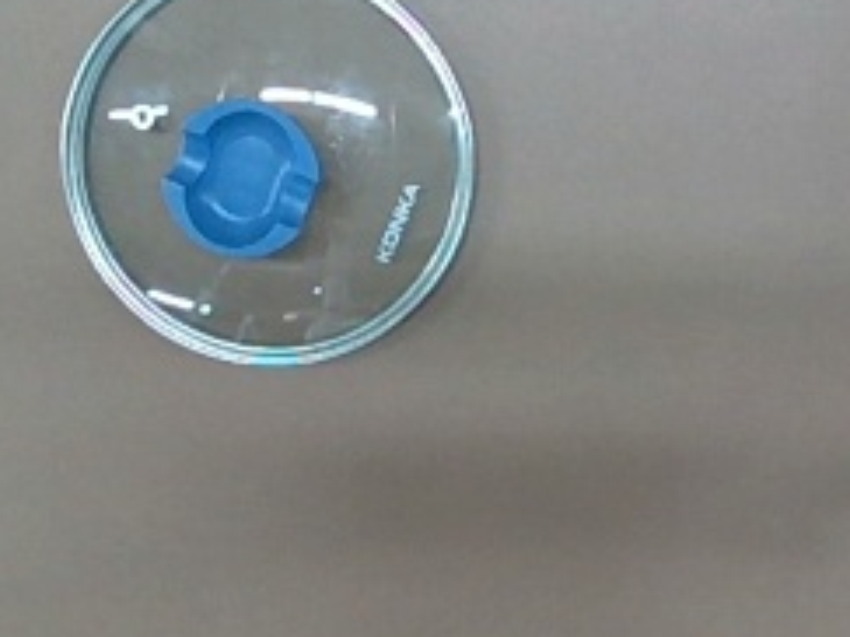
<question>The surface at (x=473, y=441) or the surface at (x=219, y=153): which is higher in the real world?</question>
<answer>surface at (x=219, y=153)</answer>
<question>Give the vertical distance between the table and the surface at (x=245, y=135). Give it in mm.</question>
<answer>37</answer>
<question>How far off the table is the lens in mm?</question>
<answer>563</answer>
